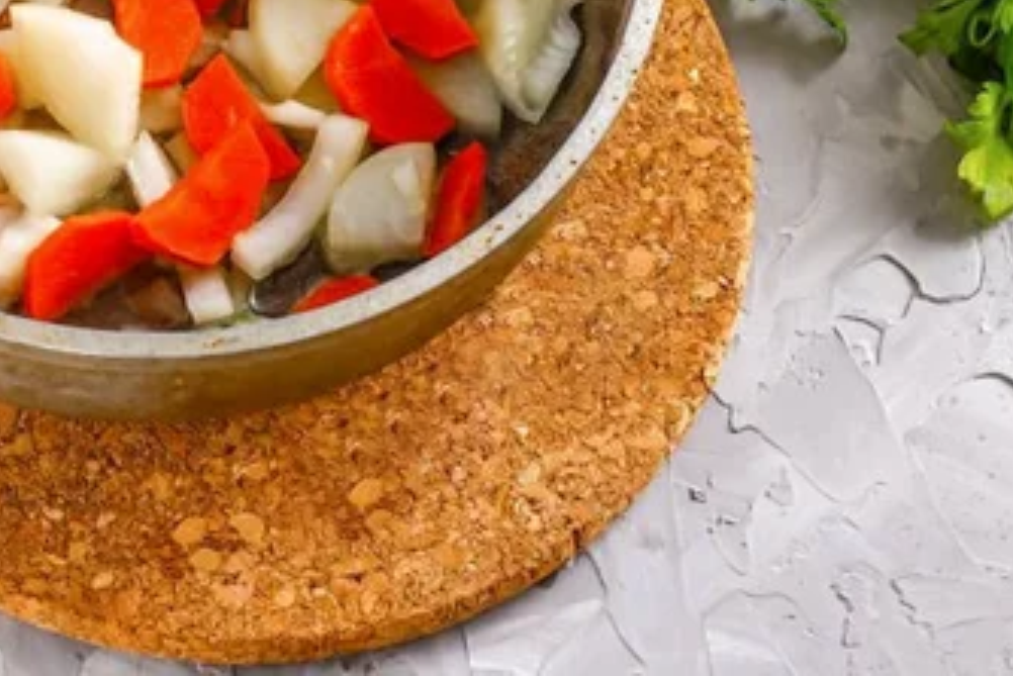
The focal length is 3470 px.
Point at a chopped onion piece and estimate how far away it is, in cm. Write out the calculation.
Location: (301, 198)
Opposite edges: (247, 274), (362, 122)
Span in the image = sqrt((362 - 247)^2 + (274 - 122)^2) = 191 px
Physical span: about 3.9 cm
Distance from the camera = focal length * physical span / span in the image = 3470 * 3.9 / 191 = 70.9 cm
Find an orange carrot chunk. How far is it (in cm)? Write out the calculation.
Location: (210, 201)
Opposite edges: (159, 253), (262, 147)
Span in the image = sqrt((262 - 159)^2 + (253 - 147)^2) = 148 px
Physical span: about 3.0 cm
Distance from the camera = focal length * physical span / span in the image = 3470 * 3.0 / 148 = 70.3 cm
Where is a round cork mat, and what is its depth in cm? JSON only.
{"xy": [341, 462], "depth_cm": 70.1}
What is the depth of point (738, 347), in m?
0.743
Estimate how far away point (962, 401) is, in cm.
74.0
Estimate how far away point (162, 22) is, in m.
0.727
